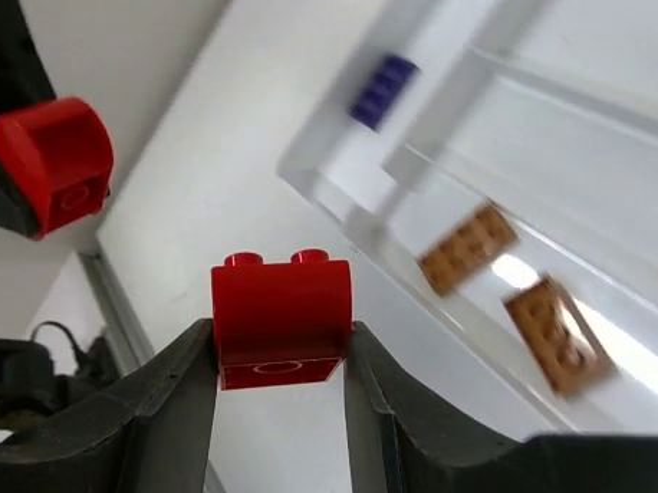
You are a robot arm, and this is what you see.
Input: Would you say the surface at 108,52 sits under 1000 mm away from the camera? Return a boolean.
Output: true
Input: Guess how far the surface at 190,138 is from the lens. Answer in a sentence.
Output: I'd say 707 mm.
Input: What's the depth of the surface at 53,437 in this frame? Tell me briefly.
Output: 70 mm.
Input: Hey, which is nearer the camera, the surface at 486,186 or the surface at 249,84? Tell me briefly.
Output: The surface at 486,186, it seems.
